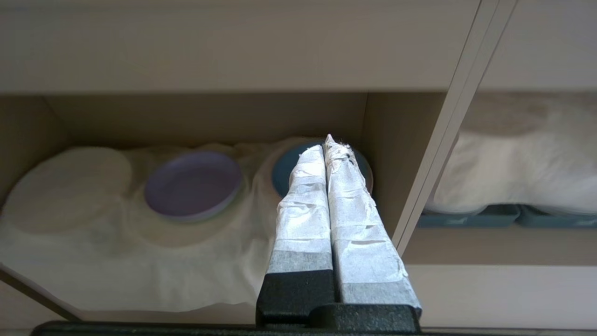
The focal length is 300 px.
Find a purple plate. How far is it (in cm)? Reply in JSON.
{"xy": [193, 184], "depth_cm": 63.7}
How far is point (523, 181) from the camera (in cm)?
53.4
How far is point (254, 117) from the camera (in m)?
0.733
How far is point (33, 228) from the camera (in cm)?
57.0
